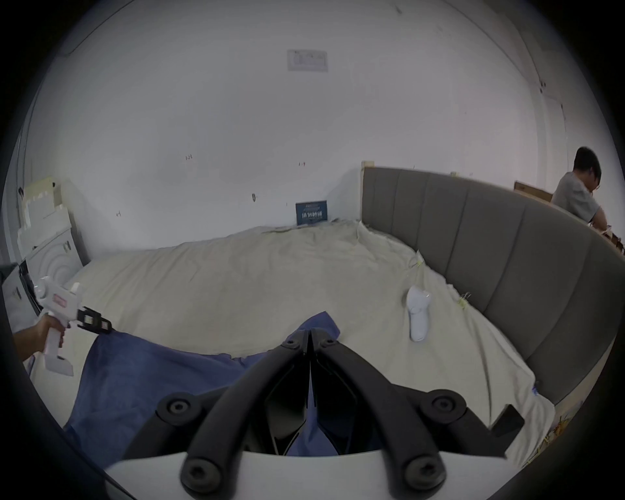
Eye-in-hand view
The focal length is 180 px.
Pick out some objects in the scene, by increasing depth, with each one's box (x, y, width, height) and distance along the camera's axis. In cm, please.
- white handheld device: [406, 285, 25, 57]; 35.3 cm
- dark blue sign: [296, 201, 32, 25]; 104.4 cm

